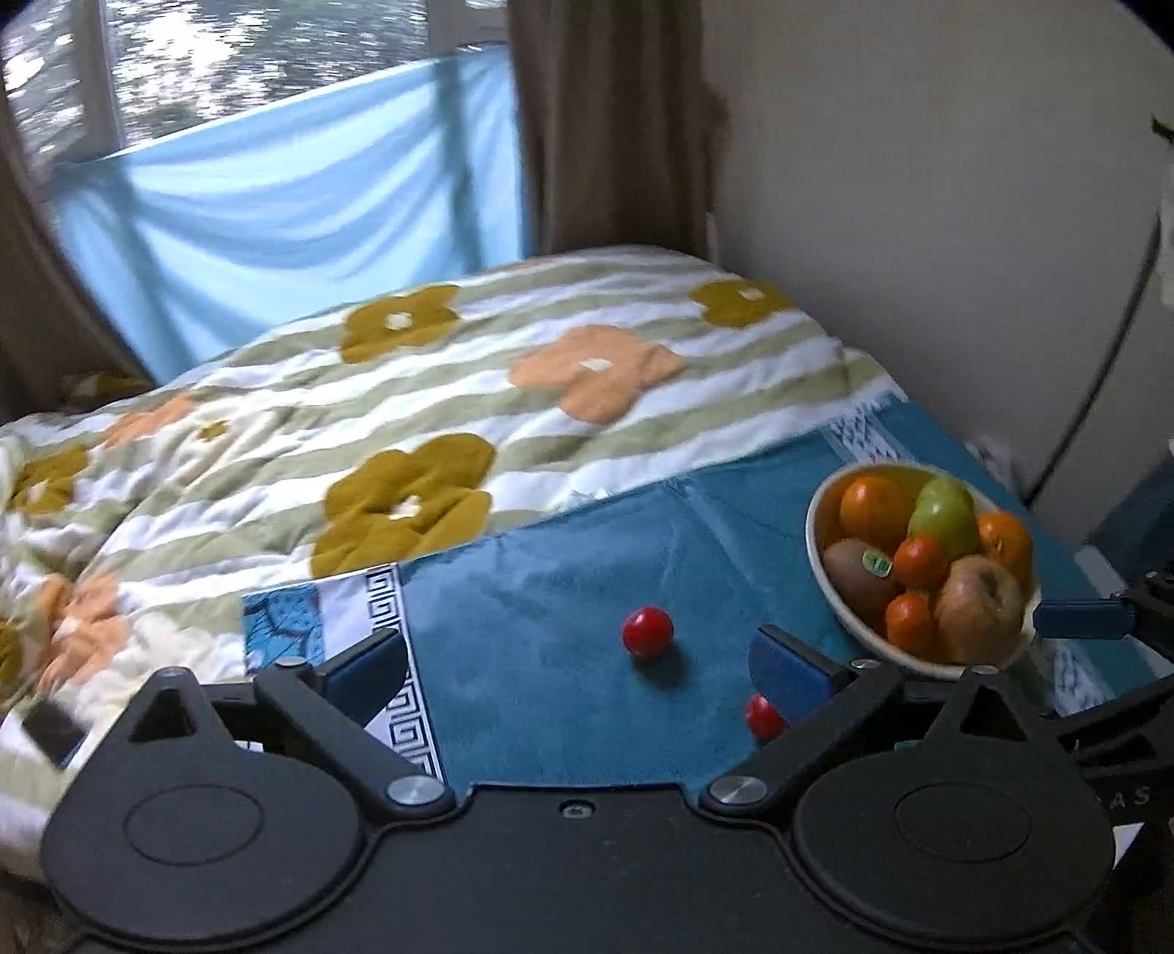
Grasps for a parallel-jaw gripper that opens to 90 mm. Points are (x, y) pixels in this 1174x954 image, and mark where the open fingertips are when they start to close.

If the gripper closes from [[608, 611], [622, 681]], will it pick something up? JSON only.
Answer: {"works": false, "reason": "slips"}

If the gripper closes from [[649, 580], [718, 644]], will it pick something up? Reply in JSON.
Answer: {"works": false, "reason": "misses"}

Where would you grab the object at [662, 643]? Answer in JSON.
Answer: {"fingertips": [[606, 636], [688, 643]]}

